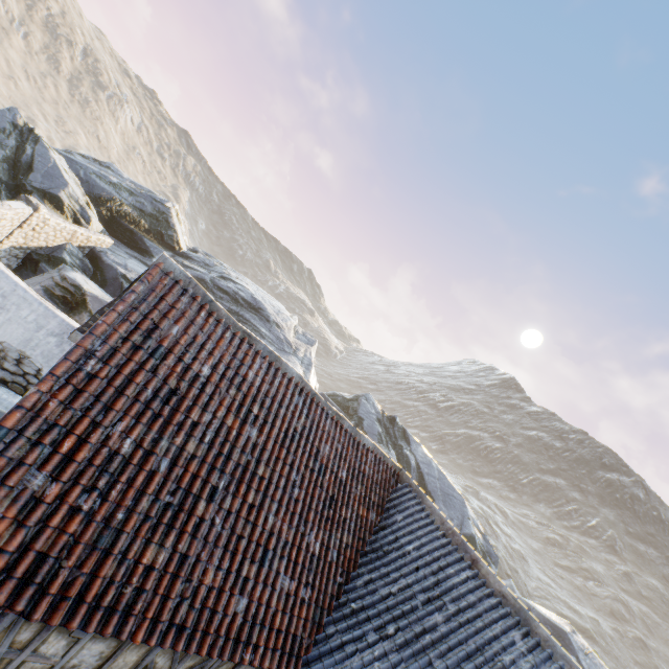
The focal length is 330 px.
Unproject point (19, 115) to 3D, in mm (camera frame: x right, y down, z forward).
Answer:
(-14435, -10030, 15320)

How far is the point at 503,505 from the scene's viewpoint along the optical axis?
6531 centimetres

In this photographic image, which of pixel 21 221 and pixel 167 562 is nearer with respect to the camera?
pixel 167 562

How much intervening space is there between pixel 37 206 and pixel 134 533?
1352 cm

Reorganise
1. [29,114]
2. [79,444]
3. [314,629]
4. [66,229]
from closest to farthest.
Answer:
[79,444] < [314,629] < [66,229] < [29,114]

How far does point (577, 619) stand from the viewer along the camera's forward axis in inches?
1481

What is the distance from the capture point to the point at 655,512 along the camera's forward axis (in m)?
74.9

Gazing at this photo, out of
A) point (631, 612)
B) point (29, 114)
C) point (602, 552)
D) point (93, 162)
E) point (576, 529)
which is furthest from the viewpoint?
point (29, 114)

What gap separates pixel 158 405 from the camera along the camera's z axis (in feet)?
15.4

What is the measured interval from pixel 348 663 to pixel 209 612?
259 centimetres

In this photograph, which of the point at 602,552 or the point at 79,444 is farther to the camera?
the point at 602,552

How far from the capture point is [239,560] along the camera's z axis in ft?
16.3

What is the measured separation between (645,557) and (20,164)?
104 metres

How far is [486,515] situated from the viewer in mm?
48844

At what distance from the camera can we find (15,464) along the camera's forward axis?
135 inches

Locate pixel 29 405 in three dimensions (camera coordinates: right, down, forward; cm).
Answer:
(-328, 76, 360)

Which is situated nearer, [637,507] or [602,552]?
[602,552]

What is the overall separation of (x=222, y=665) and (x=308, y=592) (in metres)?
1.59

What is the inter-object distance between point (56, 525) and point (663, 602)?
292 feet

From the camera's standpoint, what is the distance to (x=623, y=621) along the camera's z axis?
44844 mm

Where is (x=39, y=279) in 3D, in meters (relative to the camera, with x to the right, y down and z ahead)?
(-10.84, -2.01, 12.28)

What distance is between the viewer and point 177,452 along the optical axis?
186 inches

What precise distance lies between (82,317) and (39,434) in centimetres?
934
